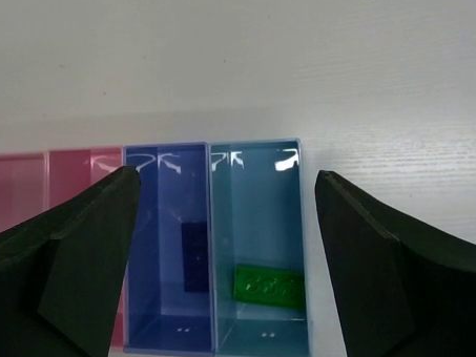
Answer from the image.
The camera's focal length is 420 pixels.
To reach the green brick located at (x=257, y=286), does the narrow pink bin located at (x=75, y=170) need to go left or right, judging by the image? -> right
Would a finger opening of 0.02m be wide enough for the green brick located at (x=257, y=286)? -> no
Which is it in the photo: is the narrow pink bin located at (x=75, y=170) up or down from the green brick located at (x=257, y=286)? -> up
